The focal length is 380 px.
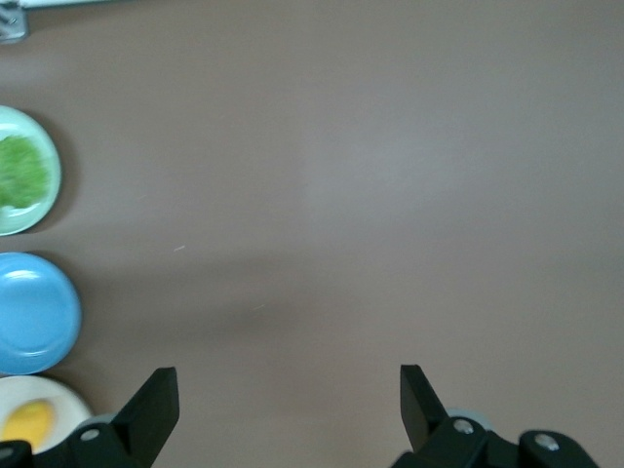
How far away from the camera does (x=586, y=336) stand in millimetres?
605

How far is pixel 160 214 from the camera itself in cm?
60.3

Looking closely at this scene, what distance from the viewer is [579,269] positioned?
59.6cm

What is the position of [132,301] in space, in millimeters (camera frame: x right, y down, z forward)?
(-299, 109, 616)

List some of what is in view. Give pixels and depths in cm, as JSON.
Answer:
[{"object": "lemon", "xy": [30, 420], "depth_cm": 57.8}]

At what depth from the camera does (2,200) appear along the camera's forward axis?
59.3 centimetres

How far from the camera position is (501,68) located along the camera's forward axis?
0.573 meters

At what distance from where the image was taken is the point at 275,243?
0.603 m

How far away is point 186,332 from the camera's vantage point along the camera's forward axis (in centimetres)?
61.9

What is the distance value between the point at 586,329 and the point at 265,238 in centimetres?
53.8

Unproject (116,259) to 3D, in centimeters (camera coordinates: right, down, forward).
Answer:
(-32.2, 4.0, 61.1)

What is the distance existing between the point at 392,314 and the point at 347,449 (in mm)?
244

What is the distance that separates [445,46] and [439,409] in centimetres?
59.3

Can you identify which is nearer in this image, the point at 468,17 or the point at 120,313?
the point at 468,17

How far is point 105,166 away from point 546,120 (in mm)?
696

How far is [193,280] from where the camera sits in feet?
2.005
